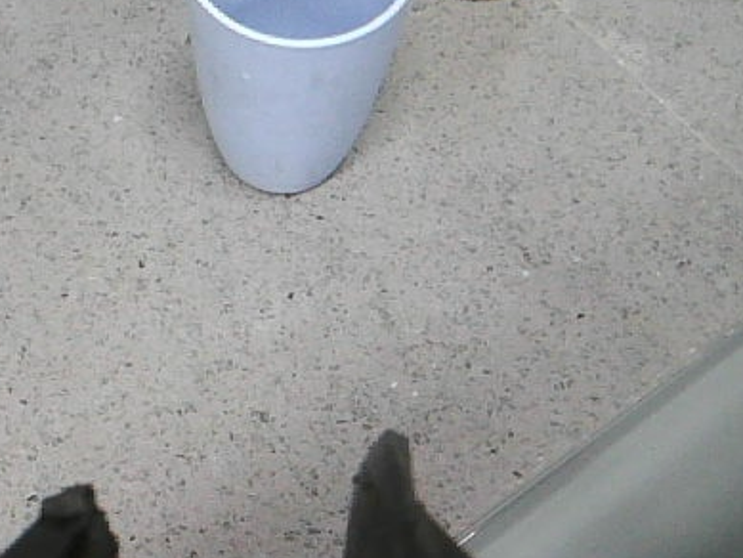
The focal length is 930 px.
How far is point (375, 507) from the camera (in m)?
0.116
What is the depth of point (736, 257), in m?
0.385
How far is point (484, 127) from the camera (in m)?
0.411
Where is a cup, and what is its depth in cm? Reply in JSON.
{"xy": [297, 6], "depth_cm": 36.8}
